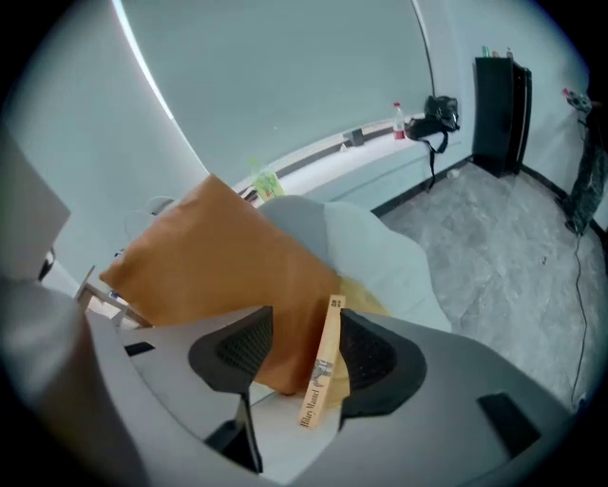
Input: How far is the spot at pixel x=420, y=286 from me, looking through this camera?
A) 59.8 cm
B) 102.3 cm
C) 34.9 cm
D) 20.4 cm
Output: C
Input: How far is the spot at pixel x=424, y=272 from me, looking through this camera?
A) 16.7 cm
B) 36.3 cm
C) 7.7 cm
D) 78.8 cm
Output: B
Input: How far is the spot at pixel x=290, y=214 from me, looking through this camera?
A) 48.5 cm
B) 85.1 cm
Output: A
